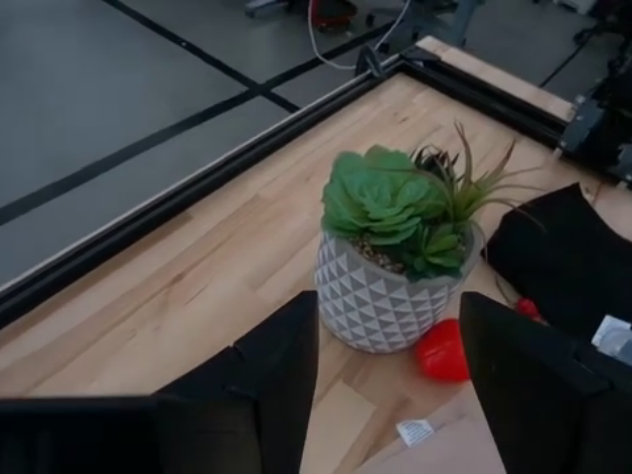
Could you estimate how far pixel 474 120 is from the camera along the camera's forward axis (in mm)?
702

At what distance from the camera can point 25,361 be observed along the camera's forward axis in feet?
1.231

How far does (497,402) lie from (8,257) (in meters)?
1.713

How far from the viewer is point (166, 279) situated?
1.441 ft

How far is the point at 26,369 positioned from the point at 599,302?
0.575 m

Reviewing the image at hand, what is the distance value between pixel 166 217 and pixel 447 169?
30.8cm

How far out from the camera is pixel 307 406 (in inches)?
3.60

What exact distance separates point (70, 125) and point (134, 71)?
1.616 ft

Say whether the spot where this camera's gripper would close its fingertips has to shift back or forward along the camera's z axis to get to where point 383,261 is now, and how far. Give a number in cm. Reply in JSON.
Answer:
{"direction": "forward", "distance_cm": 21.6}

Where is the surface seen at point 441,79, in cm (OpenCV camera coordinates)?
(22.6, -28.3, 74.9)

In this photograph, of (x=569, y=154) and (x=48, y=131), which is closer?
(x=569, y=154)

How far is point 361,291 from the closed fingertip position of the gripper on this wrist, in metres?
0.233

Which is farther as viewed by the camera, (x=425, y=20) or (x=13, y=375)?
(x=425, y=20)

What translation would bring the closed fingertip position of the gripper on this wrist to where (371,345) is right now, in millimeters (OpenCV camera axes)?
(33, 81, 284)

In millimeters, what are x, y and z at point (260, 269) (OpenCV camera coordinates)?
(-58, 34, 459)

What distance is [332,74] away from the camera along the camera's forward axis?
2.423 meters

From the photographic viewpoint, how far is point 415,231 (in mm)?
316

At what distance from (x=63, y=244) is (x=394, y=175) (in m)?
1.480

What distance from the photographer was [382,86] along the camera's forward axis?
0.735 metres

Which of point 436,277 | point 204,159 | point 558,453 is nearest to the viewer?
point 558,453

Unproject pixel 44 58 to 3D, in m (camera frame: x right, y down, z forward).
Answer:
(-1.306, -0.862, 2.171)

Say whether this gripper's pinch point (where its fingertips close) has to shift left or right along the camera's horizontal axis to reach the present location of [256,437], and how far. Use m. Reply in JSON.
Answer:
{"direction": "left", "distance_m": 0.028}

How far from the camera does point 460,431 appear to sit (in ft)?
1.138

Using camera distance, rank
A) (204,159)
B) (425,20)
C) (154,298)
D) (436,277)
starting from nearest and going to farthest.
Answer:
1. (436,277)
2. (154,298)
3. (204,159)
4. (425,20)

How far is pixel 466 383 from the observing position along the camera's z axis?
1.301 ft

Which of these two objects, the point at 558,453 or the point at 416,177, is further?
the point at 416,177

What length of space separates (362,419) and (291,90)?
212.5 centimetres
